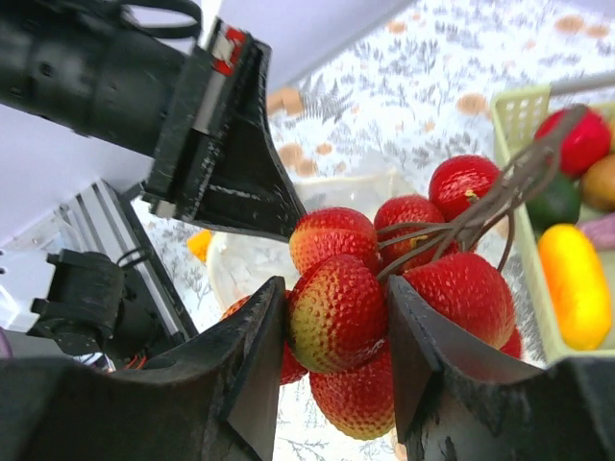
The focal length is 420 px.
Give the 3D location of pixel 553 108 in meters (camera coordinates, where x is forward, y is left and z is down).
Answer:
(0.503, -0.312, -0.155)

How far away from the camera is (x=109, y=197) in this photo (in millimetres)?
675

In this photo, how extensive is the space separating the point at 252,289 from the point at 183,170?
309 mm

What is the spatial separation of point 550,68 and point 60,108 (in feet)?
1.924

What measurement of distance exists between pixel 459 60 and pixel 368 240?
0.549 metres

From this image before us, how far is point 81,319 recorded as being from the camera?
38.9cm

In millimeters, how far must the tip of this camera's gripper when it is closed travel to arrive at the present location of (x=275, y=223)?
112

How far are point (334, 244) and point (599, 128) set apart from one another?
382 millimetres

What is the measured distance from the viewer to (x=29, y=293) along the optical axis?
1.223ft

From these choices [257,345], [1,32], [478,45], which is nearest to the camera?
[257,345]

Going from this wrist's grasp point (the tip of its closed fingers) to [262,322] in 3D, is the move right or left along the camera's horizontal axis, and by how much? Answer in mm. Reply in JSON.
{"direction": "left", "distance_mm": 21}

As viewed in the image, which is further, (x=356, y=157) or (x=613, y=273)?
(x=356, y=157)

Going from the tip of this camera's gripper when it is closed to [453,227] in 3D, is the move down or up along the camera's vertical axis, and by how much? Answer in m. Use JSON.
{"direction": "up", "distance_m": 0.021}

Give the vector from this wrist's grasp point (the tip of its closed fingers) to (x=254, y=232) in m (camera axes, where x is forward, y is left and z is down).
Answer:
(0.103, 0.042, -0.019)

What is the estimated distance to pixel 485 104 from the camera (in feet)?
1.784

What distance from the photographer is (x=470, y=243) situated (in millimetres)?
182

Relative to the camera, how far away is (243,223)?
0.248 meters

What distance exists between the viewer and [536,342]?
1.236ft

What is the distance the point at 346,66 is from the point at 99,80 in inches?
21.28

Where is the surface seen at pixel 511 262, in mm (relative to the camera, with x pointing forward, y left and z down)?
(423, -216, 34)

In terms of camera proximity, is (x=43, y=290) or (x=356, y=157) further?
(x=356, y=157)

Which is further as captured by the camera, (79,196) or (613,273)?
(79,196)

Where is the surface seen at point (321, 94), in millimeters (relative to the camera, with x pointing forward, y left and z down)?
(654, -23, -213)

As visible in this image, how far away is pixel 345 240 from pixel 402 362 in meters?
0.064

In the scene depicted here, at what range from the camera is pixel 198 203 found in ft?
0.732

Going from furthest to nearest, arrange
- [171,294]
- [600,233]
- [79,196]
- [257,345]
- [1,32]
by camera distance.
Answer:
[79,196] → [171,294] → [600,233] → [1,32] → [257,345]

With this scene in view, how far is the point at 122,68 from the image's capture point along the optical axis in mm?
193
